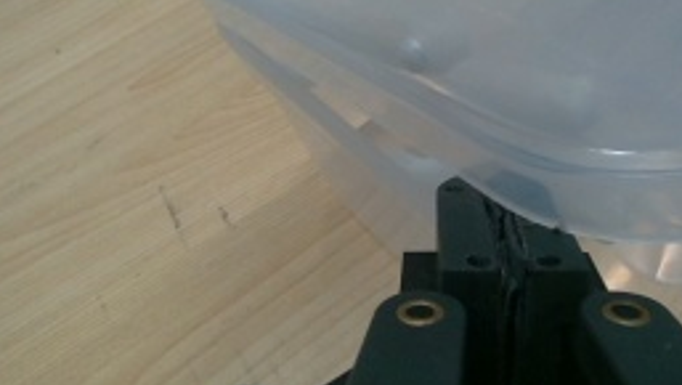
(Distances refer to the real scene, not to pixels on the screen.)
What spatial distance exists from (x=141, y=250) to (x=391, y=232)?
11.8cm

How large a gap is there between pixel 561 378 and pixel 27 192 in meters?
0.312

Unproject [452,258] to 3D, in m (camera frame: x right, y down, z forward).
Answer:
(0.017, 0.010, 0.084)

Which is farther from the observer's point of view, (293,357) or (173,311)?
(173,311)

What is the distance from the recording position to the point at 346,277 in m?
0.242

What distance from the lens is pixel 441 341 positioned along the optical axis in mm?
68

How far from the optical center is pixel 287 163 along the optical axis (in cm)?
28.5

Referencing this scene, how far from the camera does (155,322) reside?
0.846 feet

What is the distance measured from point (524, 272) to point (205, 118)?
10.29 inches

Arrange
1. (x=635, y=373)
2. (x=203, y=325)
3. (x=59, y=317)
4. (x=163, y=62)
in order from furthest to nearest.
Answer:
(x=163, y=62) > (x=59, y=317) > (x=203, y=325) > (x=635, y=373)

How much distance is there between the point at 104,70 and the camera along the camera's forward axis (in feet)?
1.193

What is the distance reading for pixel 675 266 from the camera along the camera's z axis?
0.209m

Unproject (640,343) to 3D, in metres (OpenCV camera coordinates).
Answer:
(0.035, 0.018, 0.063)

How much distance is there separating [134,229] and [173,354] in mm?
71

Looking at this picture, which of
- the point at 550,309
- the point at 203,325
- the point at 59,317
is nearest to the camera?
the point at 550,309

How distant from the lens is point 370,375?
6.3cm

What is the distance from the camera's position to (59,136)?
1.119ft

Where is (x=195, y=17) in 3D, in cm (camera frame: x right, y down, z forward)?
(-8.8, -10.8, 37.0)

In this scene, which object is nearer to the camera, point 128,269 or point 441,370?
point 441,370

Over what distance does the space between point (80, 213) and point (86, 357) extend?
77mm

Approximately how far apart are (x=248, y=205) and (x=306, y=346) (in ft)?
0.253

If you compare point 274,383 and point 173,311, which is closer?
point 274,383

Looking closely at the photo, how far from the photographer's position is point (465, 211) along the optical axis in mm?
106
